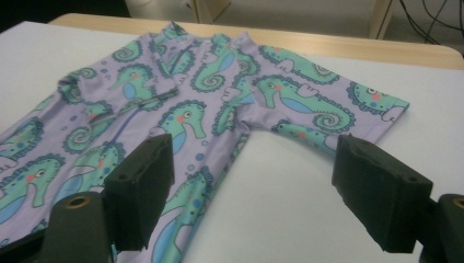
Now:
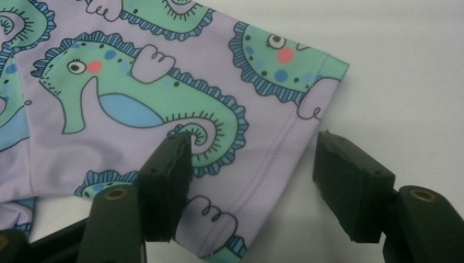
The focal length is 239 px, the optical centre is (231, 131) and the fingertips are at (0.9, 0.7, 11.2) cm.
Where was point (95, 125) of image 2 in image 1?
[280, 107]
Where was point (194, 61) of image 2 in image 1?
[328, 93]
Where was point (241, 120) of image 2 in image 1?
[352, 117]
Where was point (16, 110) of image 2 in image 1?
[247, 94]
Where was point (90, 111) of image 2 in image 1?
[277, 102]
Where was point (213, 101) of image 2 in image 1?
[338, 109]
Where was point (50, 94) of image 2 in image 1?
[260, 92]
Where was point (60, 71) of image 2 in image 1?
[264, 85]
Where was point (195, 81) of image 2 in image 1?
[328, 100]
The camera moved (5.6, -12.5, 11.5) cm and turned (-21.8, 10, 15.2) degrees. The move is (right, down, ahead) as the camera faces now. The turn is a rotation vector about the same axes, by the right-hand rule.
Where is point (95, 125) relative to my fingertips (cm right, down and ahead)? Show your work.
Same point in image 1: (280, 107)
Lens distortion: small
With the camera's turn undone = (280, 107) rotated by (21.8, -10, -15.2) degrees = (219, 0)
Parallax in y = 0 - 125 = -125 px
Pixels from centre = 0 - 131 = -131 px
Depth = (focal length * move down - pixels from centre * move ahead) / parallax = (239 * (-12.5) - (-131) * 11.5) / (-125) = (-2987.5 - (-1506.5)) / (-125) = -1481 / (-125) = 11.8 cm
Right of the camera = (x - centre x) * depth / focal length = (95 - 231) * 11.8 / 239 = -6.7 cm
Down from the camera = (y - centre y) * depth / focal length = (125 - 131) * 11.8 / 239 = -0.3 cm
Offset = (right, down, depth) - fingertips = (-6.7, -0.3, 11.8) - (0.9, 0.7, 11.2) = (-7.6, -1.0, 0.6) cm
Between the fingers? no
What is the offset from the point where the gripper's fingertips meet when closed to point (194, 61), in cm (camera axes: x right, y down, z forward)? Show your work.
Same point in image 1: (328, 93)
Lens distortion: small
With the camera's turn undone = (328, 93) rotated by (21.8, -10, -15.2) degrees = (266, -29)
Parallax in y = -29 - 61 = -90 px
Pixels from centre = -29 - 131 = -160 px
Depth = (focal length * move down - pixels from centre * move ahead) / parallax = (239 * (-12.5) - (-160) * 11.5) / (-90) = (-2987.5 - (-1840)) / (-90) = -1147.5 / (-90) = 12.8 cm
Right of the camera = (x - centre x) * depth / focal length = (194 - 231) * 12.8 / 239 = -2.0 cm
Down from the camera = (y - centre y) * depth / focal length = (61 - 131) * 12.8 / 239 = -3.7 cm
Offset = (right, down, depth) - fingertips = (-2.0, -3.7, 12.8) - (0.9, 0.7, 11.2) = (-2.9, -4.4, 1.6) cm
Between the fingers? no
